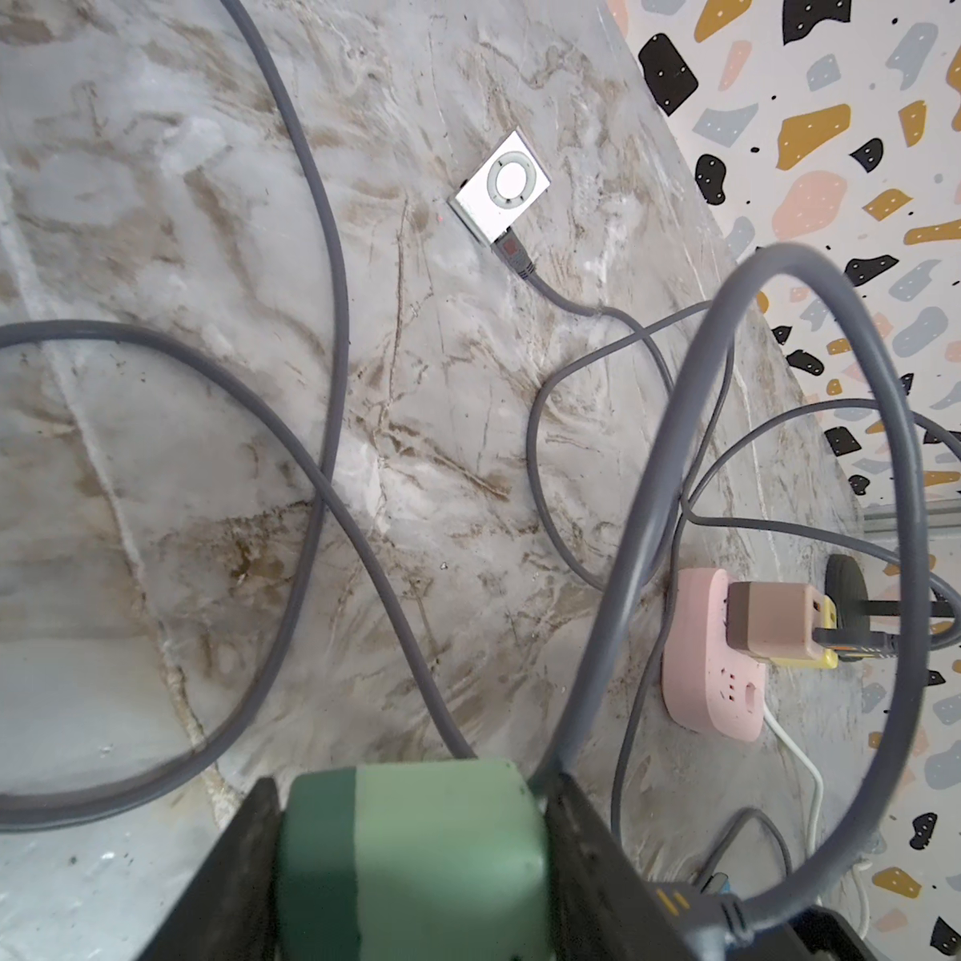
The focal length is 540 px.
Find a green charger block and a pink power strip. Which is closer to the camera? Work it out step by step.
Green charger block: pixel (414, 862), depth ~ 7.1 cm
Pink power strip: pixel (713, 678), depth ~ 32.7 cm
Compare the depths: 7.1 < 32.7
Closer to the camera: green charger block
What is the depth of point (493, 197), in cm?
25.4
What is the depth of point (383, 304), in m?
0.23
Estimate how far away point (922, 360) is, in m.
0.57
